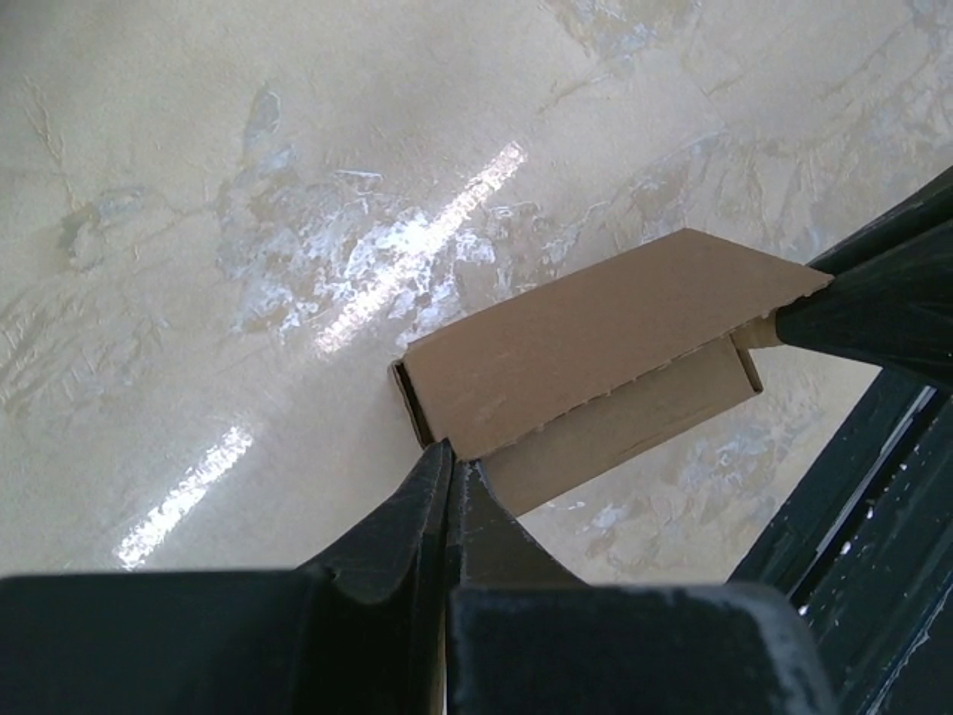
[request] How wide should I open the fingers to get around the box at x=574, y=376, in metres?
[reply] 0.060 m
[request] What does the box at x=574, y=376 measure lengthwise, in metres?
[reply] 0.110 m
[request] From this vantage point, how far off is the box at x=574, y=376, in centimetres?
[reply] 15.3 cm
